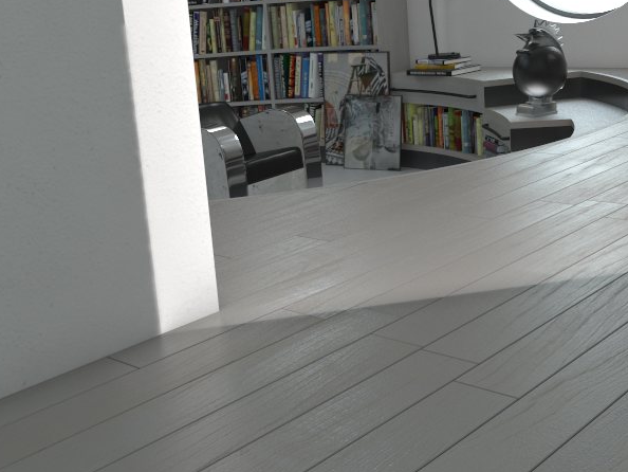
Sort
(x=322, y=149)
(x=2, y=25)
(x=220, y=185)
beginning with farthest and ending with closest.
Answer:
(x=322, y=149) > (x=220, y=185) > (x=2, y=25)

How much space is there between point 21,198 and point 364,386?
0.69 meters

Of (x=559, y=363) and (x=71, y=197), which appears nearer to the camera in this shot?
(x=559, y=363)

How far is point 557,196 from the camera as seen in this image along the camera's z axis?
9.27 ft

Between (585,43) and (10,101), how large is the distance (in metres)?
5.25

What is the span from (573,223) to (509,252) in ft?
1.01

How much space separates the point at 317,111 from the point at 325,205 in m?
4.39

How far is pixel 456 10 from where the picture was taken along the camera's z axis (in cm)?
684

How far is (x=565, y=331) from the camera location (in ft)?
5.87

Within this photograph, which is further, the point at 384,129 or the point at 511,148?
the point at 384,129

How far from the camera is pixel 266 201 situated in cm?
306

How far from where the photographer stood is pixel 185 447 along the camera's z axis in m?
1.47

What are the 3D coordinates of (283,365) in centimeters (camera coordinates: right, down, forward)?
(-5, 24, 175)

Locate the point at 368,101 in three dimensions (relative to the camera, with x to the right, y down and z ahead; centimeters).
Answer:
(40, -100, 688)

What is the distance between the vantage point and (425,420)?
1487 mm

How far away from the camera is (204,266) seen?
6.62 feet

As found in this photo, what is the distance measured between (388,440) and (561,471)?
0.86 ft

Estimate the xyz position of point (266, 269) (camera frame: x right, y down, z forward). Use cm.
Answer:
(-12, 8, 234)

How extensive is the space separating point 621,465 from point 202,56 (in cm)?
632

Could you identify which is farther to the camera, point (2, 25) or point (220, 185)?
point (220, 185)

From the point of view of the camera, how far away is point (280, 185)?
17.7 feet

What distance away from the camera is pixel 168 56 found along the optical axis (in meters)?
1.88

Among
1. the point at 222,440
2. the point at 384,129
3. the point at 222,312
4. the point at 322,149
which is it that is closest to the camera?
the point at 222,440
